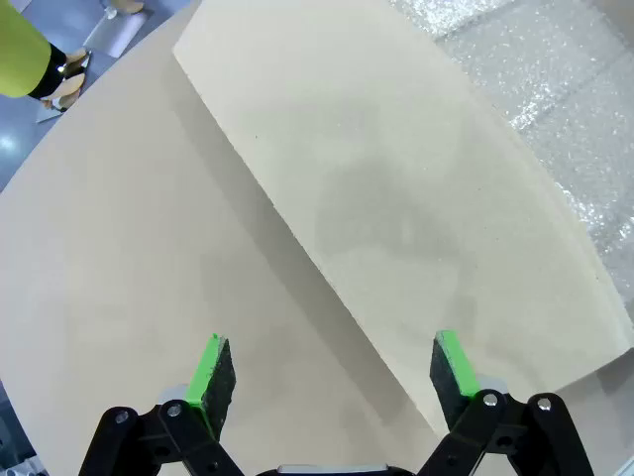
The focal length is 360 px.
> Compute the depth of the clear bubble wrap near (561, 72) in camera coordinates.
221 mm
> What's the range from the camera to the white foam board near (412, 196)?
170 mm
